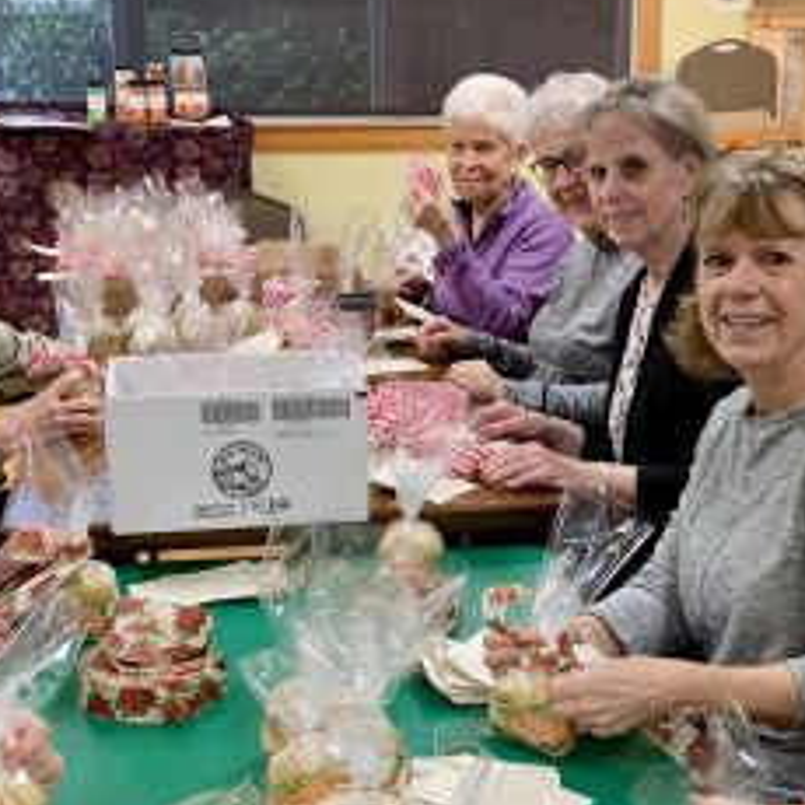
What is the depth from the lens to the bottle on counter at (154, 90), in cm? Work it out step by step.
Opposite edges: (153, 61), (157, 126)
Real size parallel to the image plane ~ 25.8 cm
Size in the image = sqrt((157 - 153)**2 + (126 - 61)**2) = 65 px
Focal length ~ 1560 px
Distance from the camera = focal length * real size / size in the image = 1560 * 25.8 / 65 = 619.2 cm
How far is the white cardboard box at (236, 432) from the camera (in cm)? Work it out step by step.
Opposite edges: (106, 442), (368, 442)
Real size parallel to the image plane ~ 36.1 cm
Size in the image = 368 - 106 = 262 px
Distance from the camera = focal length * real size / size in the image = 1560 * 36.1 / 262 = 214.9 cm
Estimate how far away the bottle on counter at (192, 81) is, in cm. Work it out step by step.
Opposite edges: (186, 49), (192, 122)
Real size parallel to the image plane ~ 29.5 cm
Size in the image = sqrt((192 - 186)**2 + (122 - 49)**2) = 73 px
Distance from the camera = focal length * real size / size in the image = 1560 * 29.5 / 73 = 630.4 cm
